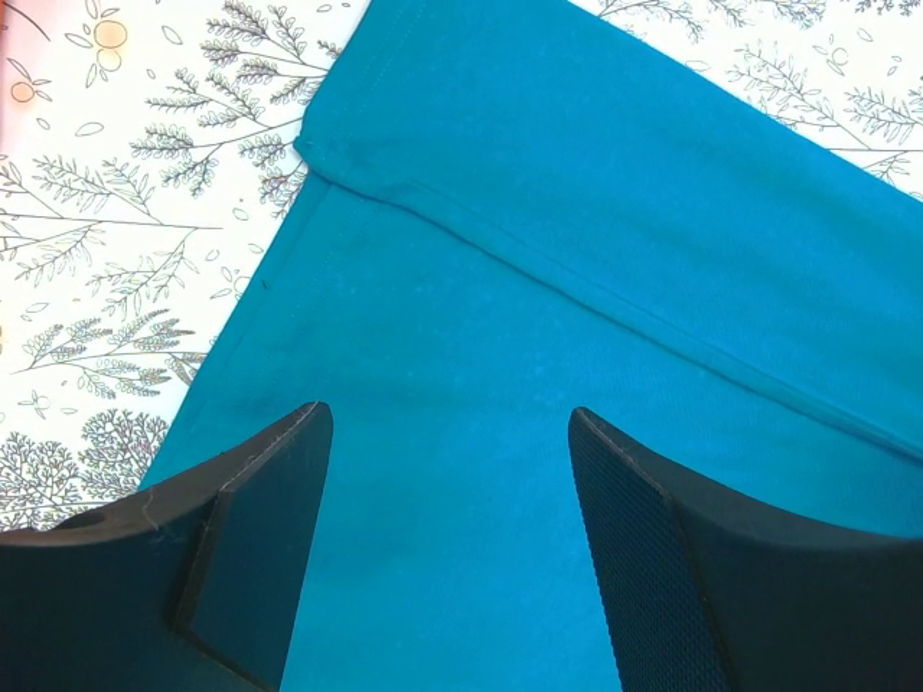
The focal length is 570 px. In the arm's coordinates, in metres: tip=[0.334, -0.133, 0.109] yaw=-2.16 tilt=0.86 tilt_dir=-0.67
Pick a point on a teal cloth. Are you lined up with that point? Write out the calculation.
Teal cloth: at (542, 224)
Going straight down, the gripper lands at: (428, 388)
Offset right in the picture ≈ 0.048 m
Offset up in the picture ≈ 0.069 m
Picture right, in the arm's axes = (cos(yaw), sin(yaw)) = (cos(-2.16), sin(-2.16)) = (-0.556, -0.831)
Picture up, in the arm's axes = (-sin(yaw), cos(yaw)) = (0.831, -0.556)
Move = offset right × picture right + offset up × picture up = 0.048 × (-0.556, -0.831) + 0.069 × (0.831, -0.556) = (0.031, -0.078) m
Goal = tip + move = (0.334, -0.133) + (0.031, -0.078) = (0.365, -0.211) m
Distance to move = √(0.031² + (-0.078)²) = 0.084 m
Lined up (within 0.02 m)? 0.084 ≥ 0.02, so no
